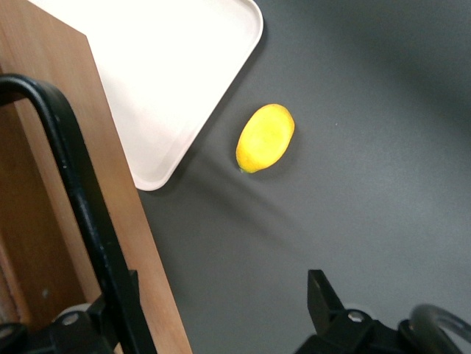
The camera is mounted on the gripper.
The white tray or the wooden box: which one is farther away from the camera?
white tray
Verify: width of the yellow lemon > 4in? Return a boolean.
False
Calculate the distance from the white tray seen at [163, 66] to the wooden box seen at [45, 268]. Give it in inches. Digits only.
11.5
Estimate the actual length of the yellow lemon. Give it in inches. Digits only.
3.3
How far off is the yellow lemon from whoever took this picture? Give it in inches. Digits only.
12.6
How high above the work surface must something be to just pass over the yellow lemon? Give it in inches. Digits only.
1.5
